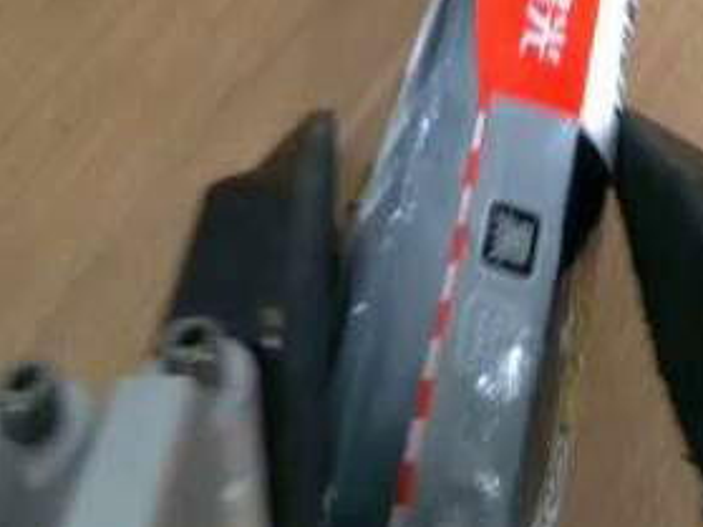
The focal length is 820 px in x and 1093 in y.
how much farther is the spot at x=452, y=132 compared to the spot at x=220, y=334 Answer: 0.028 m.
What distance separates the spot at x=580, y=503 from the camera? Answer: 0.137 m.
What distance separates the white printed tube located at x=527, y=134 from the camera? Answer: 0.115 m.
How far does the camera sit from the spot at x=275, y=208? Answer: 0.105 m.
